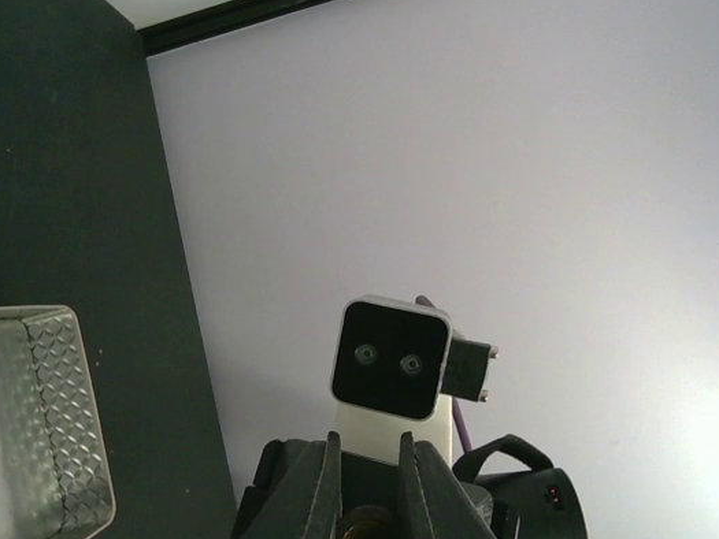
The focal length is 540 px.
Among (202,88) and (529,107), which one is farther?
(202,88)

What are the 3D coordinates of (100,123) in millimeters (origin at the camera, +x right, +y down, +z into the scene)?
(-294, -166, 615)

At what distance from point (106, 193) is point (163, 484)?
321 mm

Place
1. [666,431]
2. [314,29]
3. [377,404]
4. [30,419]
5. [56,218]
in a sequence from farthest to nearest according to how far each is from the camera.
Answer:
[314,29], [666,431], [56,218], [30,419], [377,404]

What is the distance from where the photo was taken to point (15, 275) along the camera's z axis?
43.6 cm

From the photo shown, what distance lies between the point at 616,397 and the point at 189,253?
63.0cm

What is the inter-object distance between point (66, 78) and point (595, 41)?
26.06 inches

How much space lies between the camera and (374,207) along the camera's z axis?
0.760 metres

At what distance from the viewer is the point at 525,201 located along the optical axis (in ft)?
2.403

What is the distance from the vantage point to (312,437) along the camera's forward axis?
0.752 meters

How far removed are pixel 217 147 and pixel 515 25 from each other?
46.0 cm

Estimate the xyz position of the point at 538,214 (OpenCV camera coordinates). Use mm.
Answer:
(245, -75, 729)

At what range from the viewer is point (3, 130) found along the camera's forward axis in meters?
0.461

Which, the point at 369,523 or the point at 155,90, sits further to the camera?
the point at 155,90

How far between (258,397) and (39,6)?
1.740 ft

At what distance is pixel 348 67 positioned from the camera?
0.780 meters

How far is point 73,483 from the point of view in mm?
419

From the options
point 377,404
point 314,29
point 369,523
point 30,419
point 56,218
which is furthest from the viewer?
point 314,29

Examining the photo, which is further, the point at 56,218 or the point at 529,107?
the point at 529,107

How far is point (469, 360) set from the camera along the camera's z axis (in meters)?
0.203

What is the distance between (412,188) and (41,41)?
0.461 meters

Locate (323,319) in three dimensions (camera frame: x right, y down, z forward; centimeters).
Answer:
(-5.0, 7.1, 75.9)

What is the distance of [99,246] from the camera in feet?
1.822
